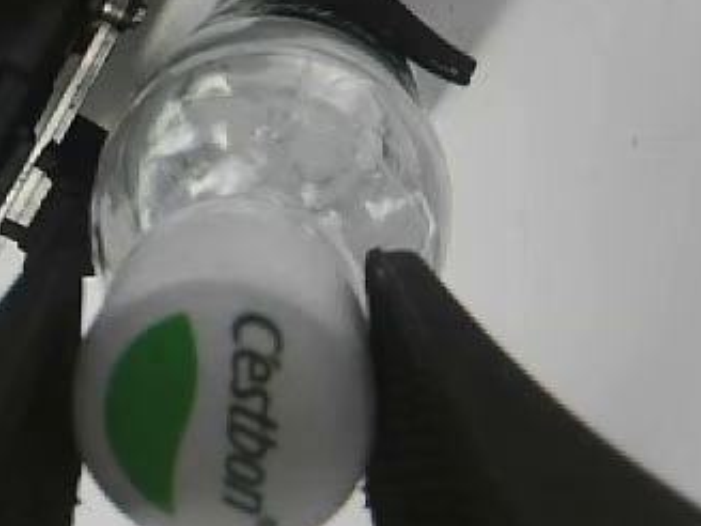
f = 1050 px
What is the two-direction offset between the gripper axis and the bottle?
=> Right 0.8 centimeters, up 0.4 centimeters
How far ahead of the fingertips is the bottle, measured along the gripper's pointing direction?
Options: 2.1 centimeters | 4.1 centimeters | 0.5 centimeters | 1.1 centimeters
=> 4.1 centimeters
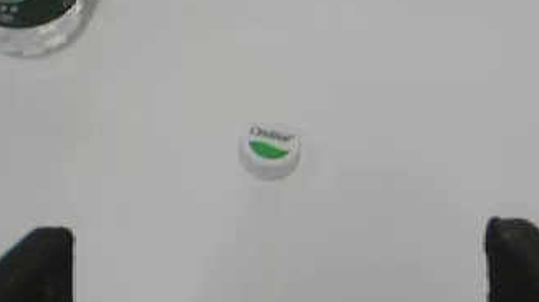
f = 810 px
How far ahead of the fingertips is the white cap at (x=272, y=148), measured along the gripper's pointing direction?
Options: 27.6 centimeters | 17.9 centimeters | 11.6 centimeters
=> 27.6 centimeters
